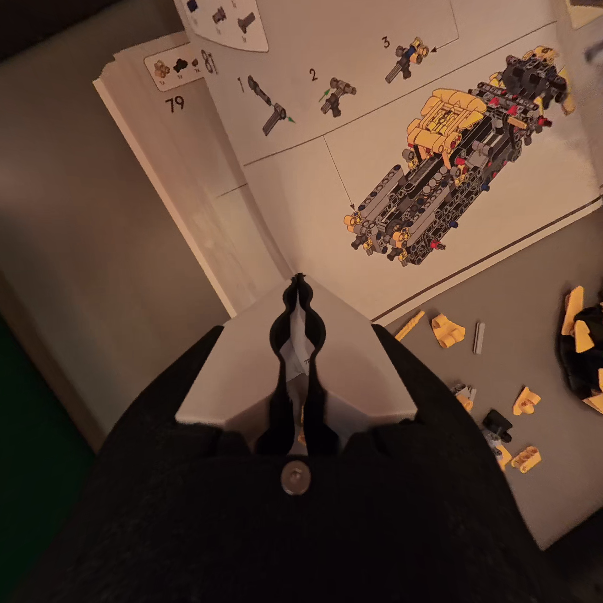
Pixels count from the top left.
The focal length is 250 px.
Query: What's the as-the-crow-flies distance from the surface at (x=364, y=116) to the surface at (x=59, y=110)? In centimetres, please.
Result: 16.2 centimetres or so.
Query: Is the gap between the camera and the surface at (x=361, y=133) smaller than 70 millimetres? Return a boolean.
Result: false
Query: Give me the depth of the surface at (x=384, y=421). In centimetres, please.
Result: 6.4 centimetres or so.
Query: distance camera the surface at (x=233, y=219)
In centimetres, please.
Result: 14.7 centimetres or so.
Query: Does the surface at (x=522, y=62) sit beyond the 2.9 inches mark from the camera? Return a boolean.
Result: true
